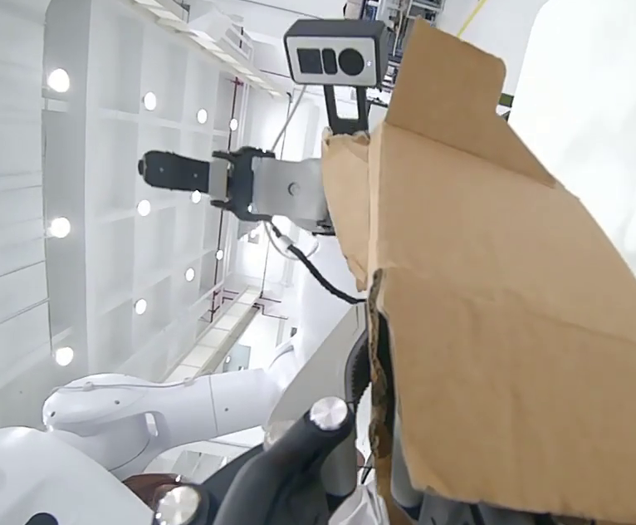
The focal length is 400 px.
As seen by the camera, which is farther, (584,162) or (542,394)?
(584,162)

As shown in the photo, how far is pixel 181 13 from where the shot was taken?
192.47 inches

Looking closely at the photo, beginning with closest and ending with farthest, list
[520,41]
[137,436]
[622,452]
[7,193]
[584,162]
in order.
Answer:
[622,452] → [584,162] → [137,436] → [520,41] → [7,193]

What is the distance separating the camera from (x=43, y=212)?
4.542m

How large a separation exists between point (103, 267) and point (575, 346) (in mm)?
5509

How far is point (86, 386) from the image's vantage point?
1.784 ft

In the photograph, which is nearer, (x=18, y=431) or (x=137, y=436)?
(x=18, y=431)

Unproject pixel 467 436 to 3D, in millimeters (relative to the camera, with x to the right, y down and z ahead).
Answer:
(25, 29, 62)

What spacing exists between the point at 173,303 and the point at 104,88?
2890 millimetres

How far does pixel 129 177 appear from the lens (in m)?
5.254

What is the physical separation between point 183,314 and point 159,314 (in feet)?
1.538

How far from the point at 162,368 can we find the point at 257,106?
4432 millimetres

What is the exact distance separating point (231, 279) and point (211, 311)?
61.9cm

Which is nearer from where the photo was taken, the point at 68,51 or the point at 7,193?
the point at 7,193

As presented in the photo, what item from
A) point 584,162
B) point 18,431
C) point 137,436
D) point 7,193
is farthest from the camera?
point 7,193

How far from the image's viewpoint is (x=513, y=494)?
0.056m

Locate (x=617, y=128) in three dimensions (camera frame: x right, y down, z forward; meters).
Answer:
(0.284, -0.134, 0.339)

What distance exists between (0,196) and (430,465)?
195.86 inches

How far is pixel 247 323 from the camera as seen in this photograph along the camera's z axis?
6.556 meters

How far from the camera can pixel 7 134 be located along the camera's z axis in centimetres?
408.0

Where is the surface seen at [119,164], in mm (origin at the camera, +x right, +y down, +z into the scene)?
(-2282, -1149, 5101)

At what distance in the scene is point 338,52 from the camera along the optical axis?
10.75 inches

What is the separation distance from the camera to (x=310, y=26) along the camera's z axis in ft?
0.909
